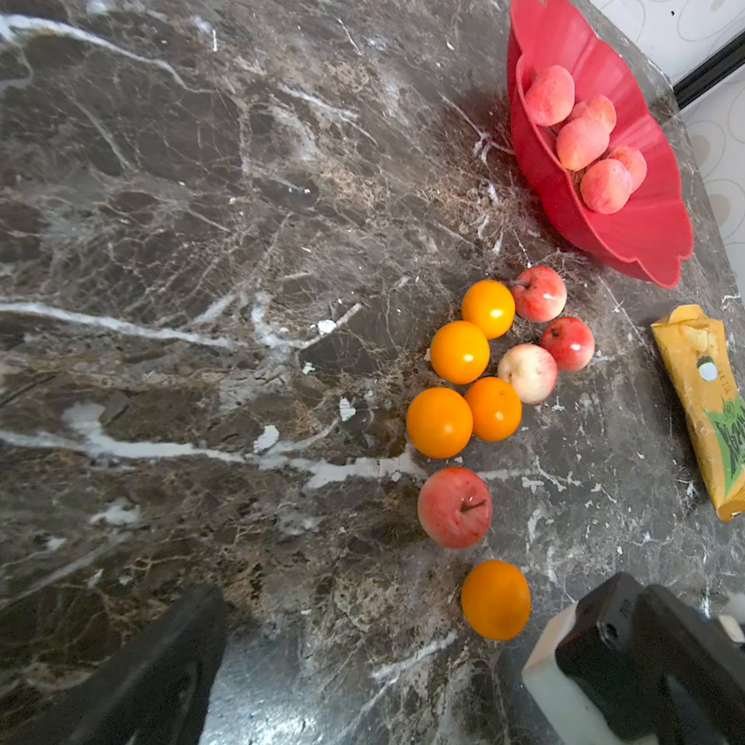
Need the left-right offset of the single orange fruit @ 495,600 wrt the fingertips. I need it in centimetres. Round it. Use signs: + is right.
3
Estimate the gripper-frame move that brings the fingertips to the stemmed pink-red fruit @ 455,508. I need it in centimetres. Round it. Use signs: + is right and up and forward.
(1, -5, 8)
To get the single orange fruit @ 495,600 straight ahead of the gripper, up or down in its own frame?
down
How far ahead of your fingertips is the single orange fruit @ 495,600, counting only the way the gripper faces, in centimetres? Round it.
6
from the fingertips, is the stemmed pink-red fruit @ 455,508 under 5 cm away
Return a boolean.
false
